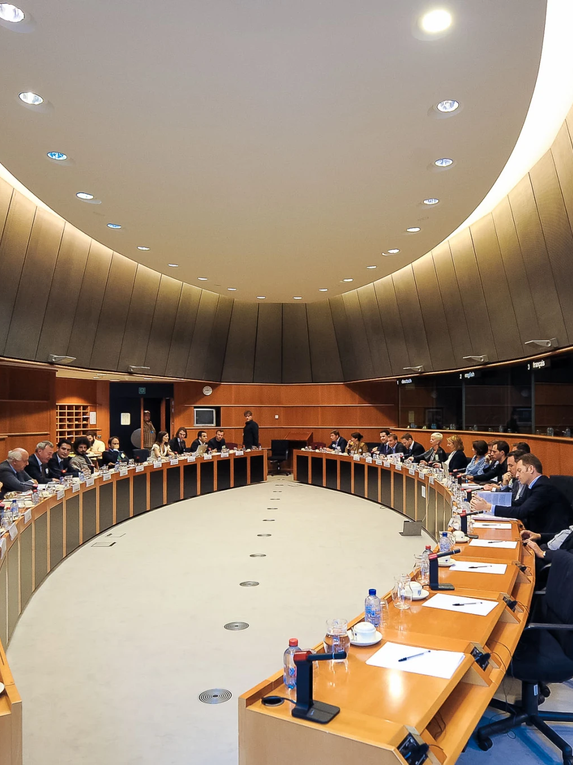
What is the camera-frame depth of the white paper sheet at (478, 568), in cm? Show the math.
Edge pixels: (452, 565), (506, 569)
Real span across the view ≈ 35.2 cm
Span in pixels = √((506 - 452)² + (569 - 565)²) = 54 px
Focal length ≈ 660 px
Depth = focal length · real span / span in pixels = 660 · 35.2 / 54 = 430.2 cm
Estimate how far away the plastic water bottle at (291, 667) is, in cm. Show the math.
Edge pixels: (293, 637), (287, 690)
Real span across the view ≈ 19.5 cm
Span in pixels = √((293 - 287)² + (690 - 637)²) = 53 px
Depth = focal length · real span / span in pixels = 660 · 19.5 / 53 = 242.8 cm
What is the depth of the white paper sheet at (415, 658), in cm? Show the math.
Edge pixels: (373, 654), (458, 666)
Real span across the view ≈ 35.1 cm
Span in pixels = √((458 - 373)² + (666 - 654)²) = 86 px
Depth = focal length · real span / span in pixels = 660 · 35.1 / 86 = 269.4 cm
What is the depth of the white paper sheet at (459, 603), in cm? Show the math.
Edge pixels: (427, 599), (492, 608)
Real span across the view ≈ 34.5 cm
Span in pixels = √((492 - 427)² + (608 - 599)²) = 66 px
Depth = focal length · real span / span in pixels = 660 · 34.5 / 66 = 345.0 cm
